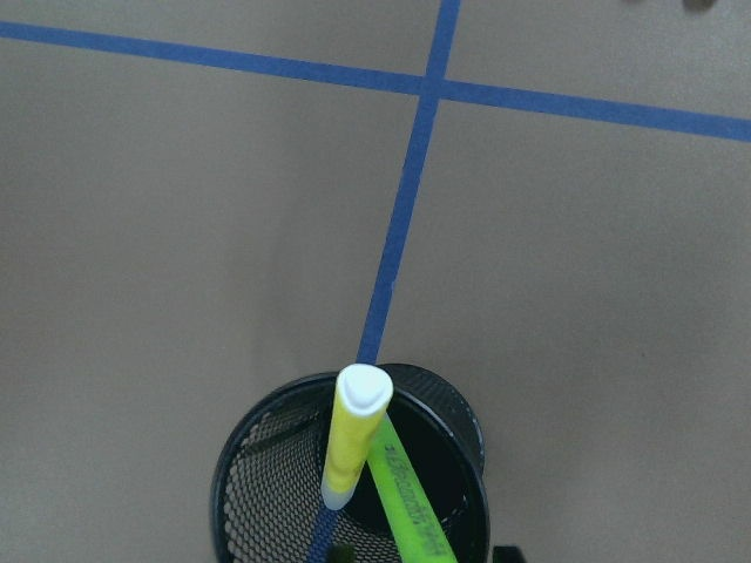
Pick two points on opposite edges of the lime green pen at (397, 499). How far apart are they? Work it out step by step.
Real size ≈ 1.4 cm
Endpoints: (382, 506), (423, 488)
Apparent size = sqrt((423 - 382)^2 + (506 - 488)^2) = 45 px
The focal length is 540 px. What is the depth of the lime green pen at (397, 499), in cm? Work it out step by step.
Depth = focal length * real size / apparent size = 540 * 1.4 / 45 = 16.8 cm
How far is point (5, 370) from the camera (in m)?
0.31
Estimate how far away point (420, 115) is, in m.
0.27
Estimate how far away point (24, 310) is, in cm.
31.3
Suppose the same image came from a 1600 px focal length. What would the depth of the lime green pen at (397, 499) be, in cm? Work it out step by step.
Depth = focal length * real size / apparent size = 1600 * 1.4 / 45 = 49.8 cm
